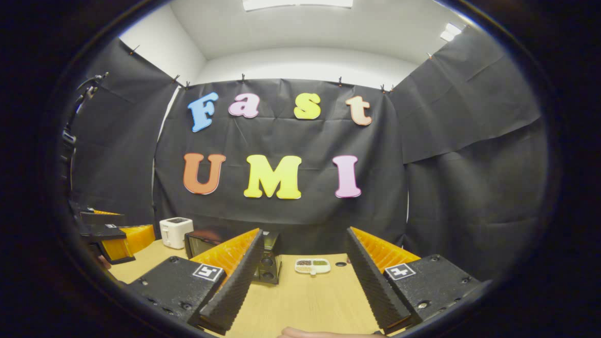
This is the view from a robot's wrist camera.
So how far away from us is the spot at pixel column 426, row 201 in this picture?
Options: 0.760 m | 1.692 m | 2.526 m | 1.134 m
0.760 m
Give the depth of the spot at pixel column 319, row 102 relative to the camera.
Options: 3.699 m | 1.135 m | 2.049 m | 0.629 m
1.135 m
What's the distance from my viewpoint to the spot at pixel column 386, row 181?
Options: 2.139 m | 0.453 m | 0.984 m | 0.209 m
0.984 m
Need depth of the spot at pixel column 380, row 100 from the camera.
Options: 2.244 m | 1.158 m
1.158 m
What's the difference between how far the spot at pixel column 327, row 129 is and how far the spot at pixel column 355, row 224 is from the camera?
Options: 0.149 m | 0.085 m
0.149 m
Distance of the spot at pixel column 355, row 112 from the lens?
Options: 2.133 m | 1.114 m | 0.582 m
1.114 m
